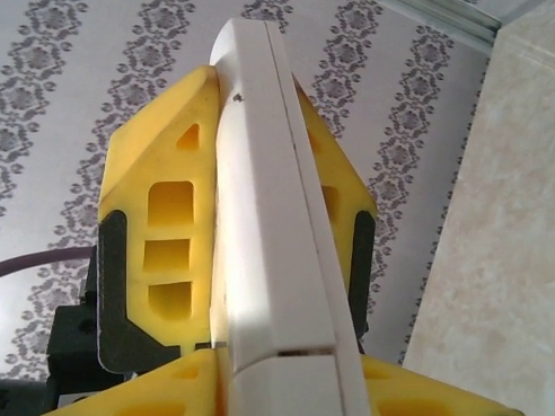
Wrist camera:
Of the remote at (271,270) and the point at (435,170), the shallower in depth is the remote at (271,270).
